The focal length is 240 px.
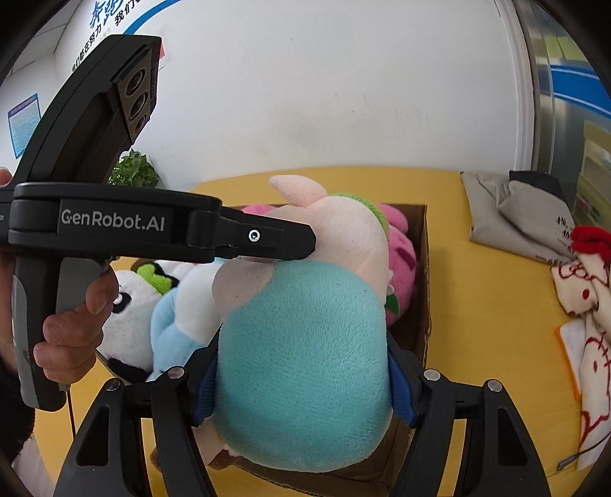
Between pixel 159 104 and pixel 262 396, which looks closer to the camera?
pixel 262 396

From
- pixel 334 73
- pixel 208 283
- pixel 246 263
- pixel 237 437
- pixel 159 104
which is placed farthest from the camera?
pixel 159 104

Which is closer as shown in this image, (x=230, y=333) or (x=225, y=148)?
(x=230, y=333)

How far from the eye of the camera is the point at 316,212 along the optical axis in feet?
0.416

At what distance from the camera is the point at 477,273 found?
285mm

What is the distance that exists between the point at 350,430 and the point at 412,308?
0.232 metres

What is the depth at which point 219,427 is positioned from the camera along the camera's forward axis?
7.9 cm

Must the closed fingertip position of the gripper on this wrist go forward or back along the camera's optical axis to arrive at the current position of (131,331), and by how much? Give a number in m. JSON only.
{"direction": "forward", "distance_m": 0.077}

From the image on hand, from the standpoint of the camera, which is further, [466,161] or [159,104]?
[159,104]

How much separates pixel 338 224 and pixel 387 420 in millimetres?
99

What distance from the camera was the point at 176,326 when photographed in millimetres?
189

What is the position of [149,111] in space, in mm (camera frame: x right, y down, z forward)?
(-106, -104, 110)

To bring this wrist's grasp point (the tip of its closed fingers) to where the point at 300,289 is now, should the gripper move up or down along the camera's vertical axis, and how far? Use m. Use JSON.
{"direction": "up", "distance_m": 0.025}

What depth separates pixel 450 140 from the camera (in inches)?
21.07

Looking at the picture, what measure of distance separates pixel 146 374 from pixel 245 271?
0.759 feet

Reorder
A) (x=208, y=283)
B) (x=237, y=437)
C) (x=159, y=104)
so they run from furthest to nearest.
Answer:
(x=159, y=104) → (x=208, y=283) → (x=237, y=437)

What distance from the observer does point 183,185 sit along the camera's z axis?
3.477 feet

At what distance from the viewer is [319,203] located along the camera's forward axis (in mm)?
132

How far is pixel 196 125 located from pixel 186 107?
110 millimetres

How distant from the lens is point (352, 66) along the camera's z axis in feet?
1.630

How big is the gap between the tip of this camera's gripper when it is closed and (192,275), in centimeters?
13.9

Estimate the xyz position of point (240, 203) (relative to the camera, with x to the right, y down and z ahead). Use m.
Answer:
(-0.183, -0.173, 0.661)

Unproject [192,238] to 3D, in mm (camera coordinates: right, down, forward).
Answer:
(-29, -6, 56)

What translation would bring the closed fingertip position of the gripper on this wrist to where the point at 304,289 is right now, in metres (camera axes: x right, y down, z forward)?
(0.000, -0.025, -0.031)

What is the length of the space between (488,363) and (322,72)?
796 millimetres

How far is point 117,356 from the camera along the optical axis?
0.198 meters

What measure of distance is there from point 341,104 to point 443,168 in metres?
0.381
